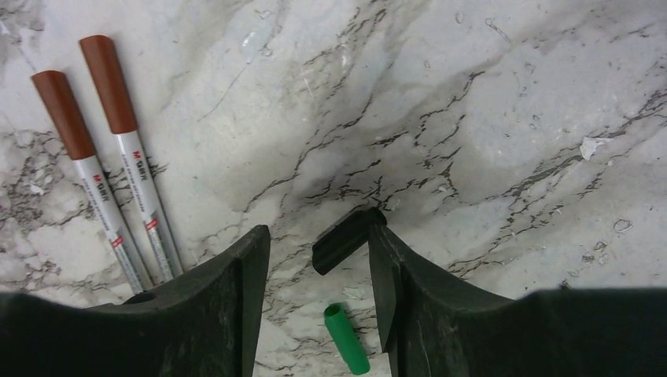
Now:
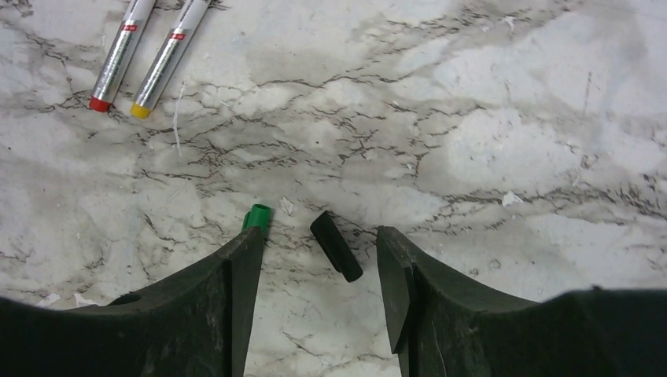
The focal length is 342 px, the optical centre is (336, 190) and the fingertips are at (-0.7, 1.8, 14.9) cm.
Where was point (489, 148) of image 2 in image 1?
[521, 109]
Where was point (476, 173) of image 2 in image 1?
[526, 147]
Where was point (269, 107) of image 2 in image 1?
[269, 224]
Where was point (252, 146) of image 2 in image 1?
[283, 263]
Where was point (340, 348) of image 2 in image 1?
out of view
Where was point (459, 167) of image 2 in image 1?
[500, 154]
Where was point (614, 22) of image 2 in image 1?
out of view
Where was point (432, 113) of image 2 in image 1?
[426, 120]
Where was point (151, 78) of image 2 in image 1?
[164, 268]
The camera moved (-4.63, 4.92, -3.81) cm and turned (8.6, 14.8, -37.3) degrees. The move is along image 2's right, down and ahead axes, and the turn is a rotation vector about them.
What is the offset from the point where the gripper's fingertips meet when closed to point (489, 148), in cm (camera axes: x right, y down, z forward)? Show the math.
In image 1: (521, 109)
Lens distortion: small
Without the rotation = (521, 109) rotated by (-8.6, -14.8, 37.3) degrees = (418, 253)
Parallax in y = 253 − 148 = 105 px
Pixels from centre = 253 − 190 = 63 px
Depth = (focal length × move down − pixels from centre × move ahead) ÷ parallax = (342 × 4.92 − 63 × (-3.81)) ÷ 105 = (1682.64 − (-240.03)) ÷ 105 = 1922.67 ÷ 105 = 18.3 cm
Right of the camera = (x − centre x) × depth ÷ focal length = (489 − 336) × 18.3 ÷ 342 = 8.2 cm
Down from the camera = (y − centre y) × depth ÷ focal length = (148 − 190) × 18.3 ÷ 342 = -2.2 cm
Offset = (right, down, depth) − fingertips = (8.2, -2.2, 18.3) − (-0.7, 1.8, 14.9) = (8.9, -4.0, 3.4) cm
Between the fingers? no
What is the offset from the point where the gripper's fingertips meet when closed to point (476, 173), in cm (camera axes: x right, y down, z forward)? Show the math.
In image 1: (526, 147)
Lens distortion: small
Without the rotation = (526, 147) rotated by (-8.6, -14.8, 37.3) degrees = (403, 284)
Parallax in y = 284 − 173 = 111 px
Pixels from centre = 284 − 190 = 94 px
Depth = (focal length × move down − pixels from centre × move ahead) ÷ parallax = (342 × 4.92 − 94 × (-3.81)) ÷ 111 = (1682.64 − (-358.14)) ÷ 111 = 2040.78 ÷ 111 = 18.4 cm
Right of the camera = (x − centre x) × depth ÷ focal length = (476 − 336) × 18.4 ÷ 342 = 7.5 cm
Down from the camera = (y − centre y) × depth ÷ focal length = (173 − 190) × 18.4 ÷ 342 = -0.9 cm
Offset = (right, down, depth) − fingertips = (7.5, -0.9, 18.4) − (-0.7, 1.8, 14.9) = (8.2, -2.7, 3.5) cm
Between the fingers? no
